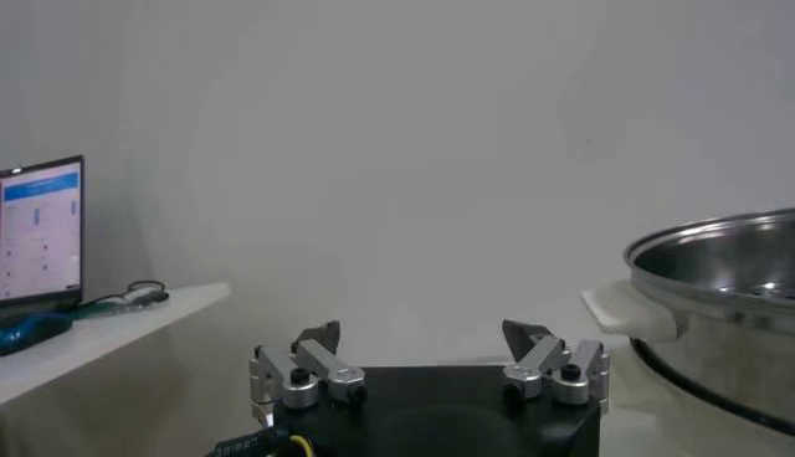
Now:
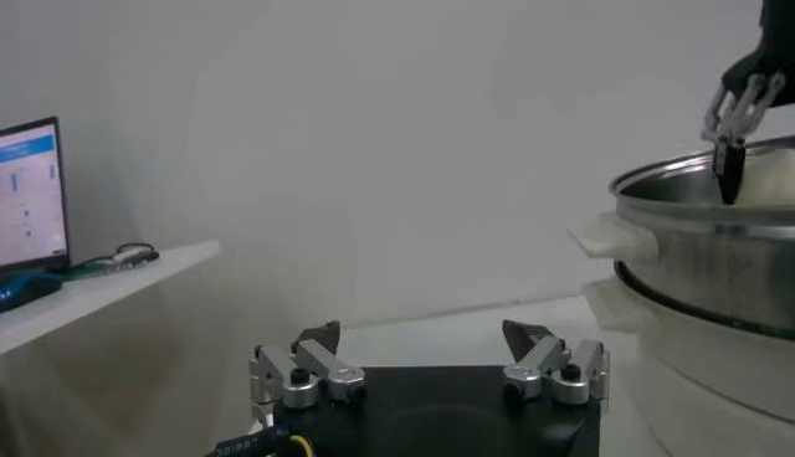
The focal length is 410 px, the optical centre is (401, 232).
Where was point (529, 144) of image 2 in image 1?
[543, 197]
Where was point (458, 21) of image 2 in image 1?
[474, 76]
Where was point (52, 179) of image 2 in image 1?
[73, 215]
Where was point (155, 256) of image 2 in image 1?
[165, 297]
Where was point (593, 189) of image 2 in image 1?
[607, 244]
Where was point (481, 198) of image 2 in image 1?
[493, 248]
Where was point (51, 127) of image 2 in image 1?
[77, 165]
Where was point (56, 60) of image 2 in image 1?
[89, 101]
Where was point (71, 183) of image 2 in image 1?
[91, 217]
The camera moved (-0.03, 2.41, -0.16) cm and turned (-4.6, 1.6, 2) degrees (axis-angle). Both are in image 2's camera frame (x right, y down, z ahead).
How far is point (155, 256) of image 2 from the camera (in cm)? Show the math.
In image 1: (165, 297)
Lens distortion: small
Without the rotation = (165, 297) rotated by (4.6, -1.6, -2) degrees = (154, 273)
Disparity in y = 273 − 256 = 17 px
Pixels from centre = 273 − 232 = 41 px
Depth = (focal length × move down − pixels from centre × move ahead) ÷ disparity = (410 × 2.41 − 41 × (-0.16)) ÷ 17 = (988.1 − (-6.56)) ÷ 17 = 994.66 ÷ 17 = 58.5 cm
